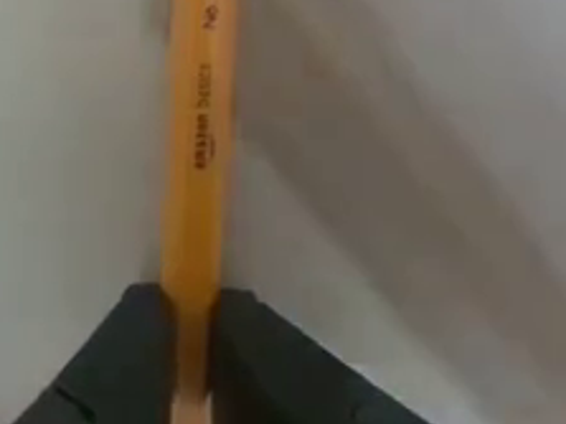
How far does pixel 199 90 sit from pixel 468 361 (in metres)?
0.050

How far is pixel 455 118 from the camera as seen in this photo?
108 millimetres

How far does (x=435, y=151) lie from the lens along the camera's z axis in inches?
4.26

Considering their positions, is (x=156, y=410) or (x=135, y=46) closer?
(x=156, y=410)

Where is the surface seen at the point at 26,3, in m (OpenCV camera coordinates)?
(-0.032, -0.026, 0.099)

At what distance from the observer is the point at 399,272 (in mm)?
112

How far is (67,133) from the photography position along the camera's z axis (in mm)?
103

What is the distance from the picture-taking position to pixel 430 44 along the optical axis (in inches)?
4.14

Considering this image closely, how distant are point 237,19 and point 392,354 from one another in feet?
0.158

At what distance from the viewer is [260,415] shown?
7.5 cm

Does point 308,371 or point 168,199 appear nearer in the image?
point 308,371

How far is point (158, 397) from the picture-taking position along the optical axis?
74 millimetres

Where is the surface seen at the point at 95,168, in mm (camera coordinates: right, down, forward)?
(-24, -6, 105)

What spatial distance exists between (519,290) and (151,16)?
5.8cm

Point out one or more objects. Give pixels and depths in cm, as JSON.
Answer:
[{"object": "orange pencil", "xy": [199, 16], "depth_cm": 9.7}]

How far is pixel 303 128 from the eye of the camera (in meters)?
0.106

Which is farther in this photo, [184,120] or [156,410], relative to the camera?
[184,120]

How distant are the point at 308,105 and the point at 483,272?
0.031 m
